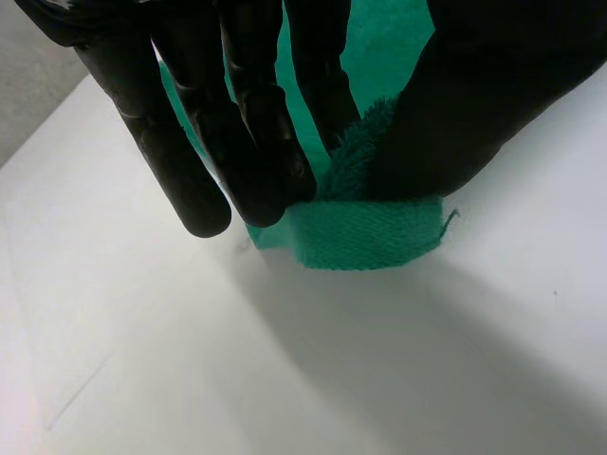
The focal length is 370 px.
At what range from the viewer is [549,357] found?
0.14 meters

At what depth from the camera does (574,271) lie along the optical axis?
0.14m

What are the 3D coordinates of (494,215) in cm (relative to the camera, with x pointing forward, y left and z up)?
(16.7, -8.6, 0.7)

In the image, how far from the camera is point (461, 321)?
15.4cm

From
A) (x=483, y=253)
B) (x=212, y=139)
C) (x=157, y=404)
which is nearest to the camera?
(x=212, y=139)

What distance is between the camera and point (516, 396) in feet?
0.44

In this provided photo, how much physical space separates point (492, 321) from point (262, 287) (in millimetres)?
117

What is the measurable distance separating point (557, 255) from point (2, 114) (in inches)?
29.38

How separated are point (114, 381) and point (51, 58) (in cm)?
58.5

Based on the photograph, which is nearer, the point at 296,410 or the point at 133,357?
the point at 296,410

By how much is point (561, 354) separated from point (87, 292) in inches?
12.13

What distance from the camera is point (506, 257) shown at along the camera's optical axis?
15.7 centimetres

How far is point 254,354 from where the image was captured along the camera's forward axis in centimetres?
19.3

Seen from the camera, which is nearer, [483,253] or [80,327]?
[483,253]

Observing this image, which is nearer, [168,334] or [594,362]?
[594,362]

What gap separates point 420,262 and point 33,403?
0.914ft

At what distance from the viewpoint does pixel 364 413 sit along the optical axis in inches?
6.12

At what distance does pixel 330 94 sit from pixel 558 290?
0.12m

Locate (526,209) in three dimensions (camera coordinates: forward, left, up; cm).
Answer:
(16.2, -9.8, 0.9)

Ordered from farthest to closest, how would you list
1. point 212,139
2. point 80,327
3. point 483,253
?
point 80,327 > point 483,253 > point 212,139

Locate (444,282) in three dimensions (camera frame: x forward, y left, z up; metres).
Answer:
(0.164, -0.062, -0.023)

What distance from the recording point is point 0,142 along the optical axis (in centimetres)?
59.6

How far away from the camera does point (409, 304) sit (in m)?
0.17
